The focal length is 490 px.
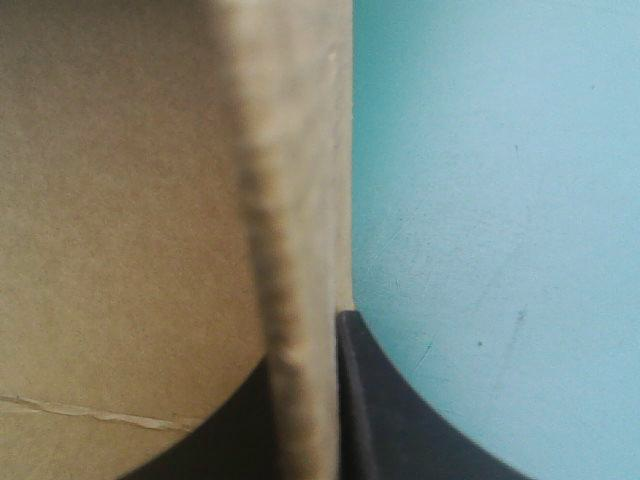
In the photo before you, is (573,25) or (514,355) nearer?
(514,355)

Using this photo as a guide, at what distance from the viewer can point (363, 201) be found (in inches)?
17.26

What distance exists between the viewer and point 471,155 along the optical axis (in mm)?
432

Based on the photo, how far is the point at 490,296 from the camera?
38.6 cm

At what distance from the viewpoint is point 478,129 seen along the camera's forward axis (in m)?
0.440

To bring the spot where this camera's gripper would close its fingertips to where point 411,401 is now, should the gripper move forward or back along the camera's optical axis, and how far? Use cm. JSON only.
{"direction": "back", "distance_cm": 4.3}

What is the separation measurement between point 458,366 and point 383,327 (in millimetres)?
62

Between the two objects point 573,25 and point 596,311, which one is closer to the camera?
point 596,311

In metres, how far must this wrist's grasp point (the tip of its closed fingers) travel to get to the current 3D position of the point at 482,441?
0.286

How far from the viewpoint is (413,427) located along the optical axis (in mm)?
73

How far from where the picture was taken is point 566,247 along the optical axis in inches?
15.32

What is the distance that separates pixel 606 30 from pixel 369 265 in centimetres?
30.5

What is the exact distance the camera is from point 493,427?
0.354 metres

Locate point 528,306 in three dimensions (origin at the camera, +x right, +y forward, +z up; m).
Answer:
(0.159, 0.378, -0.068)

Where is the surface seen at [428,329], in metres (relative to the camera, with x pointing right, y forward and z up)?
(0.086, 0.387, -0.088)

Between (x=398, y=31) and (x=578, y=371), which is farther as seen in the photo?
(x=398, y=31)

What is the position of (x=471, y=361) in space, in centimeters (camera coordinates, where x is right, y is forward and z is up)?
(11.4, 37.2, -10.9)

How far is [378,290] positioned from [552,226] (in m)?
0.147

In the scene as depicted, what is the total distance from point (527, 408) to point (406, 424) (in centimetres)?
32.9

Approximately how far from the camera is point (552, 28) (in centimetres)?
46.4

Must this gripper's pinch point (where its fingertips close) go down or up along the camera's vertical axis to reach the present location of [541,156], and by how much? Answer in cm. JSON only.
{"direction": "up", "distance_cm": 8.3}

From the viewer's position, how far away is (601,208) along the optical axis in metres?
0.395

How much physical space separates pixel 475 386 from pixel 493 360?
0.077ft

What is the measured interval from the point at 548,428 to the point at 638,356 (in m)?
0.082

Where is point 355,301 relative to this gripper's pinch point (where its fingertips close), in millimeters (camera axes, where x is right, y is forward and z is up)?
(29, 285, -38)
